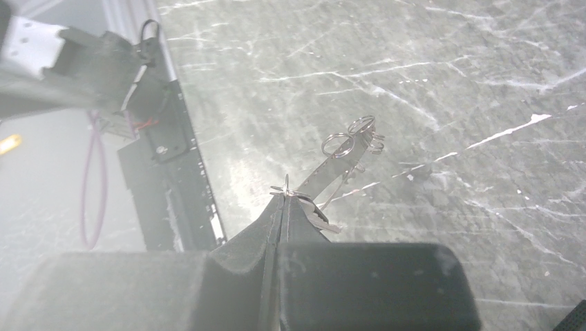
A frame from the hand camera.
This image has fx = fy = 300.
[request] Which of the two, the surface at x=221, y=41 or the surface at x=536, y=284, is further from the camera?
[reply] surface at x=221, y=41
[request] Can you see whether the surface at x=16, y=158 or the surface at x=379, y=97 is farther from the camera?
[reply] surface at x=16, y=158
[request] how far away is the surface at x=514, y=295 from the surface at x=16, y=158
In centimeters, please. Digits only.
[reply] 75.3
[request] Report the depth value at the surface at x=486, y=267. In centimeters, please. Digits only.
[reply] 34.3
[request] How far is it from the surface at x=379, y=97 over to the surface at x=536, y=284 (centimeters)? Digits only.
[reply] 28.0
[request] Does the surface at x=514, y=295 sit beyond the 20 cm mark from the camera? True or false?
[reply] true
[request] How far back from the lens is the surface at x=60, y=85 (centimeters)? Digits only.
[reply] 30.2
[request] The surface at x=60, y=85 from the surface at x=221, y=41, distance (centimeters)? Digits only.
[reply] 22.5
